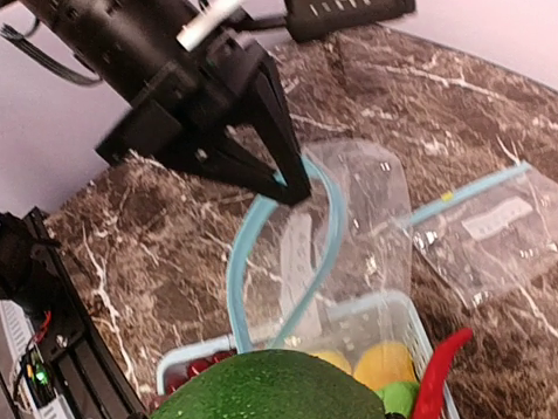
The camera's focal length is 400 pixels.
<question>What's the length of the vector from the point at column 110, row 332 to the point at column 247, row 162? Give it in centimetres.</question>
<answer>32.0 centimetres.</answer>
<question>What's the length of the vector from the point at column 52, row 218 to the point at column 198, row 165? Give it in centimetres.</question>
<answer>51.1 centimetres.</answer>
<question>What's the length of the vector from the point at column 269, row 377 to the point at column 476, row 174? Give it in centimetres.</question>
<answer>44.7 centimetres.</answer>
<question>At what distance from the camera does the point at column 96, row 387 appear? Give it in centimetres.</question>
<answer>38.1 centimetres.</answer>
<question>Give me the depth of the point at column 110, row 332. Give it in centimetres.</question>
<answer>42.4 centimetres.</answer>
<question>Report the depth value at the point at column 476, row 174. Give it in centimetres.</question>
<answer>44.9 centimetres.</answer>
